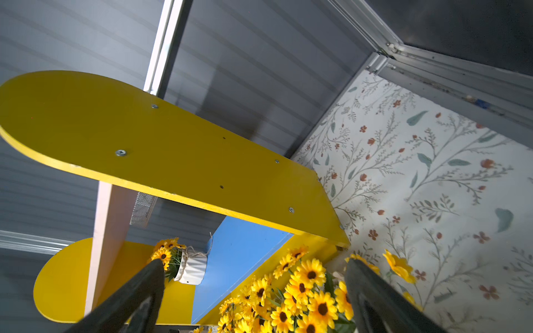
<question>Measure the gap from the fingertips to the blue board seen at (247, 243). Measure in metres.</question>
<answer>That's about 0.352 metres.</answer>
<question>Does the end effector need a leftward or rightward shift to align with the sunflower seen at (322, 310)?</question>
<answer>Right, no doubt.</answer>
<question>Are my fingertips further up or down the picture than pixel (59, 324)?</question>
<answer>The fingertips are further up in the picture.</answer>
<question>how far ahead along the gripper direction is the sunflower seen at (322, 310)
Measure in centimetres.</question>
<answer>About 7.2 centimetres.</answer>
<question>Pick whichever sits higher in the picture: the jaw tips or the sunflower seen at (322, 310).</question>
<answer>In the picture, the jaw tips appear higher than the sunflower seen at (322, 310).</answer>
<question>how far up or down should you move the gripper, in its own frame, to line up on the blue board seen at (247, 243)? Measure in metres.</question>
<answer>Move 0.254 metres down.</answer>
